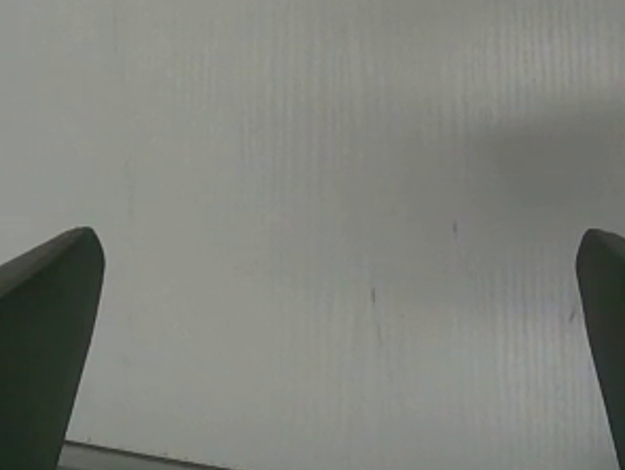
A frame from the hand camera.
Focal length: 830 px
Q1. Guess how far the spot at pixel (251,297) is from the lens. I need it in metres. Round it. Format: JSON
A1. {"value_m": 0.38}

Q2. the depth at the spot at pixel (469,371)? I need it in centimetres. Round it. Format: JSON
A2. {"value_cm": 35}

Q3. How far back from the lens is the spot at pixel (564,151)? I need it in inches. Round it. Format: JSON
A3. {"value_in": 12}

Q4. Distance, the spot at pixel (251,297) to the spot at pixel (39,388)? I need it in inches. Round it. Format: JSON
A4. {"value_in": 10}

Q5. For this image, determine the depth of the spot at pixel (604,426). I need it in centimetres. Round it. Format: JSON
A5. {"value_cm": 33}

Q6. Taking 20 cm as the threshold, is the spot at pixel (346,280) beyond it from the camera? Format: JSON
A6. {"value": true}

